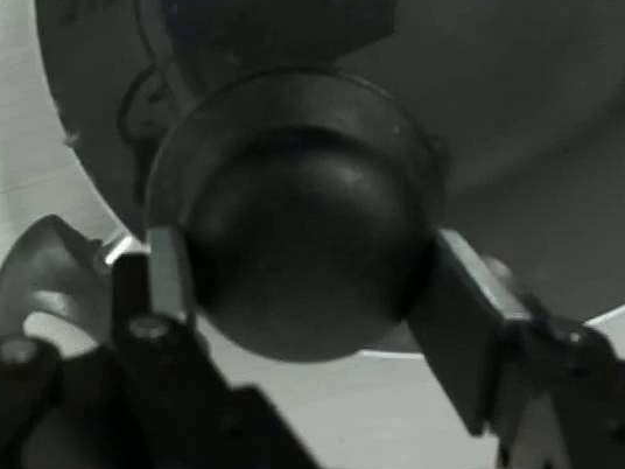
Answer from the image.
- Straight-line distance, the black knob near (x=303, y=208) to the point at (x=0, y=141) (millimetres)?
- Close to 284 mm.
- What's the depth of the black knob near (x=303, y=208) in this frame (millimetres)?
- Depth: 162 mm.
- Please report the distance between the lens and the point at (x=584, y=107). I need it in millimetres.
- It's roughly 235 mm from the lens.
- the point at (x=30, y=386) further from lens than the point at (x=282, y=198)
Yes or no?
- no
- What is the depth value of the point at (x=494, y=398) (millimetres)?
- Estimated at 146 mm.
- Work out how far the point at (x=568, y=277) is from the camera's viewpoint. I need it in millimetres.
- It's 248 mm away.
- Please report the distance between the lens and the point at (x=100, y=125). I need it in millimetres.
- 229 mm, roughly.
